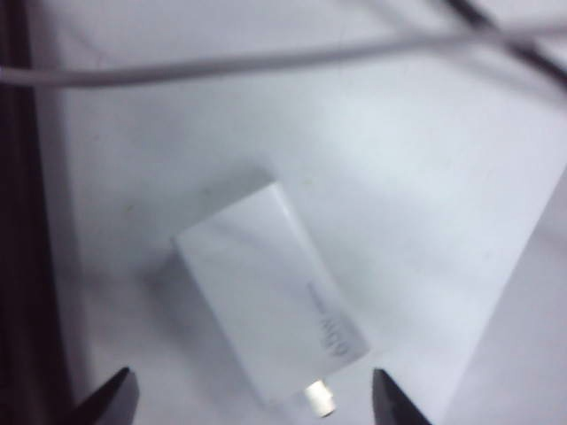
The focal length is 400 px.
How much distance separates the camera from the surface at column 165, row 271?
(1) 16.8cm
(2) 7.7cm
Answer: (1) 16.8cm
Along the viewing direction, how far away is the surface at column 423, row 141?
(1) 7.9cm
(2) 24.4cm
(3) 16.8cm
(4) 11.5cm
Answer: (3) 16.8cm
Along the viewing direction, how far away is the surface at column 423, row 235?
(1) 16.7cm
(2) 8.8cm
(3) 2.4cm
(4) 4.6cm
Answer: (1) 16.7cm
Next, the distance between the surface at column 117, row 256 and the surface at column 165, row 271.
(1) 2.1cm
(2) 1.0cm
Answer: (1) 2.1cm
Give me the range from the camera to the surface at column 373, row 286.
(1) 29.0cm
(2) 9.6cm
(3) 16.6cm
(4) 5.5cm
Answer: (3) 16.6cm
How far is the surface at column 423, row 235 from the surface at column 477, row 186?
(1) 5.6cm
(2) 3.0cm
Answer: (2) 3.0cm
